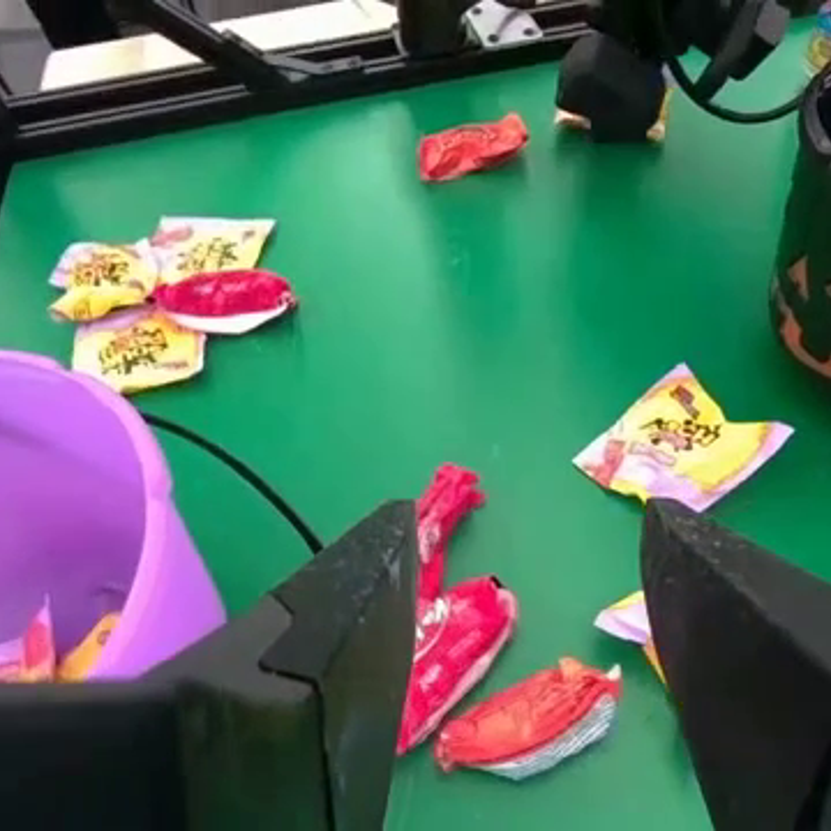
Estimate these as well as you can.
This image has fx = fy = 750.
Operator: Which way should I jog the tool to line it up with the yellow candy packet @ (x=675, y=453), left or right?
A. right
B. left
Robot: A
Operator: How far should I advance the hand so its fingertips are level with the yellow candy packet @ (x=675, y=453)?
A. 145 millimeters
B. 92 millimeters
C. 363 millimeters
D. 230 millimeters
Robot: D
